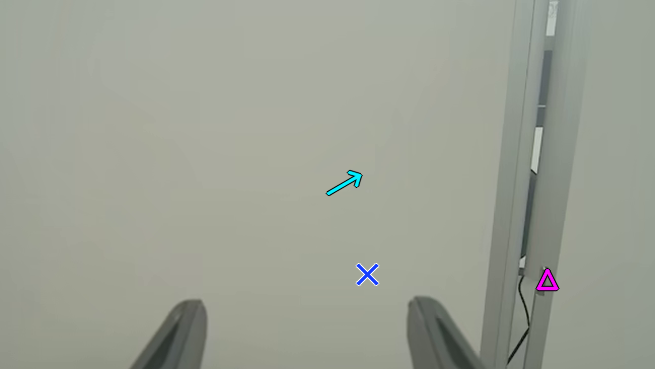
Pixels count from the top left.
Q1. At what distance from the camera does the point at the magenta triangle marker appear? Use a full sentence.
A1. From the look of it, the point at the magenta triangle marker is 56.8 cm from the camera.

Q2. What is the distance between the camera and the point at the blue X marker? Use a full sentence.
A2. The camera is separated from the point at the blue X marker by 61.8 cm.

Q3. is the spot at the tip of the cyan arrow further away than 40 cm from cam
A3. Yes.

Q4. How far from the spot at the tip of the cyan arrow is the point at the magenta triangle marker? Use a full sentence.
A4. The 3D distance between the point at the magenta triangle marker and the spot at the tip of the cyan arrow comes to 24.6 cm.

